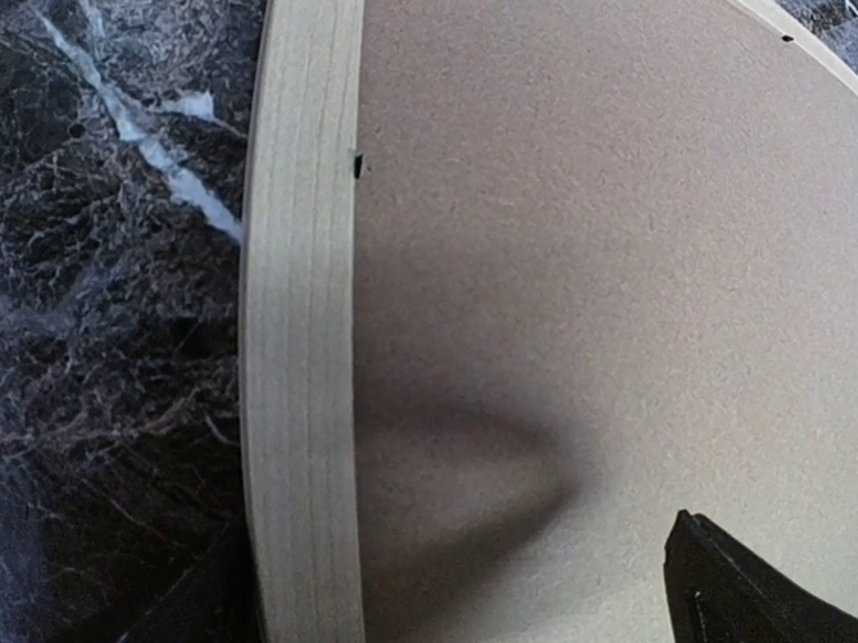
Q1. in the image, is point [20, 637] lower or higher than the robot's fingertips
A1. Lower

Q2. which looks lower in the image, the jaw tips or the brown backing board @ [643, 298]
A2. The jaw tips

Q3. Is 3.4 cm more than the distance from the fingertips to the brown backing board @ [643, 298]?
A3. No

